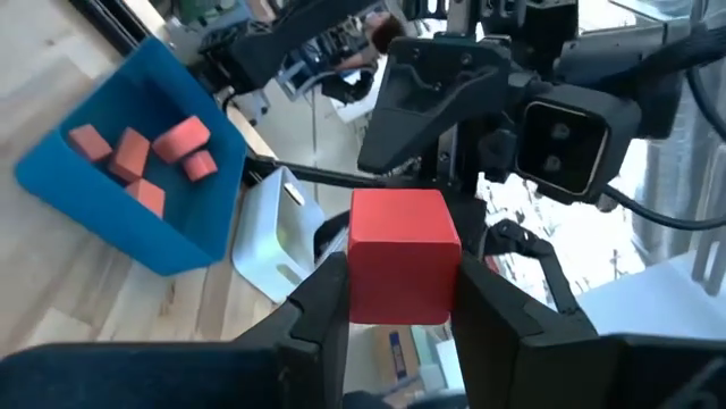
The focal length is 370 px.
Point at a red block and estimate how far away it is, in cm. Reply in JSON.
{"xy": [404, 244], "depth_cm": 9.2}
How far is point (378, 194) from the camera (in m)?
0.112
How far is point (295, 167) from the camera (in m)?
0.653
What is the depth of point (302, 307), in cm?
7.1
